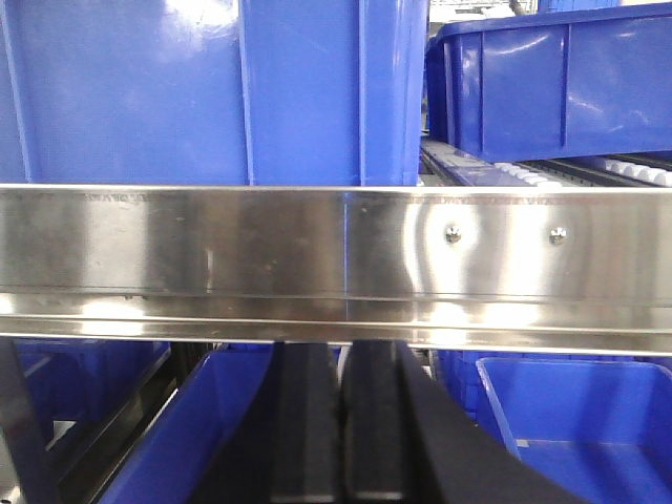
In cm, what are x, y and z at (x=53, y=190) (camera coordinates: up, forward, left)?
(2.6, 30.5, 16.4)

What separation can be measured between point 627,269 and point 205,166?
0.253 m

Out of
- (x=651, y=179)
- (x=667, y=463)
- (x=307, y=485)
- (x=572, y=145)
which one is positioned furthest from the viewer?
(x=667, y=463)

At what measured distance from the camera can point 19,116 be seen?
310 mm

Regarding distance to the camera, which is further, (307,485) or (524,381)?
(524,381)

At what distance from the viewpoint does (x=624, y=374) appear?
0.870 m

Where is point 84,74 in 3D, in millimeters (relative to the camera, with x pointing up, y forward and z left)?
(94, 307, 147)

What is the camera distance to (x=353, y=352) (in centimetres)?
11.0

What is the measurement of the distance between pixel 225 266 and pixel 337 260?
67 mm

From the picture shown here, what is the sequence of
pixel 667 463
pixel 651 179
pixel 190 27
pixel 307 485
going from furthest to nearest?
pixel 667 463
pixel 651 179
pixel 190 27
pixel 307 485

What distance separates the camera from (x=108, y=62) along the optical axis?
0.997 ft

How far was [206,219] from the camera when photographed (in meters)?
0.303

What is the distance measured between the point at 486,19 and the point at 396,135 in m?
0.404

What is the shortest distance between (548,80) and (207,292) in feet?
1.693

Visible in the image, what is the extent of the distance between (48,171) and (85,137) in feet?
0.113

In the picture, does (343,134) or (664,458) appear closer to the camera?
(343,134)

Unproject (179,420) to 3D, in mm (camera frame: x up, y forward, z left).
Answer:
(-275, 774, 232)

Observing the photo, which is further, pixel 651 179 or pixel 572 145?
pixel 572 145

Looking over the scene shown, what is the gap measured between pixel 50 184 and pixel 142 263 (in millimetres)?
81

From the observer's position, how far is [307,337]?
0.322 metres

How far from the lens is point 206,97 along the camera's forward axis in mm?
306

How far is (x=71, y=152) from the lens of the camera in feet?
1.058

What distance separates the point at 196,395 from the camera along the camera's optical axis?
2.781 feet
